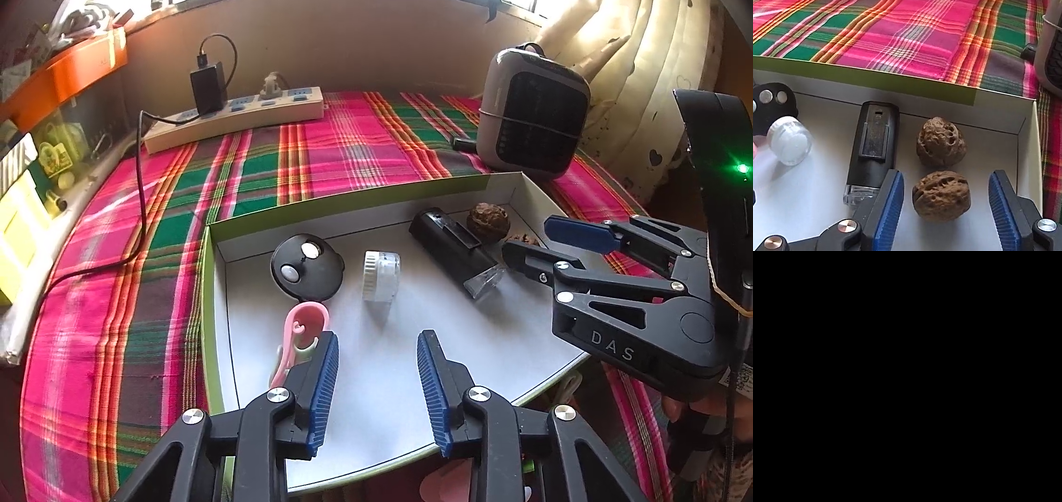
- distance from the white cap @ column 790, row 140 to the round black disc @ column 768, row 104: 4.4 centimeters
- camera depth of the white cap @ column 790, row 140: 14.8 centimeters
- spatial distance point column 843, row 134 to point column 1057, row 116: 16.2 centimeters
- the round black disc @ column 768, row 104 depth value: 16.9 centimeters
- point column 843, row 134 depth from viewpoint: 17.3 centimeters
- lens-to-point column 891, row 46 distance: 24.0 centimeters
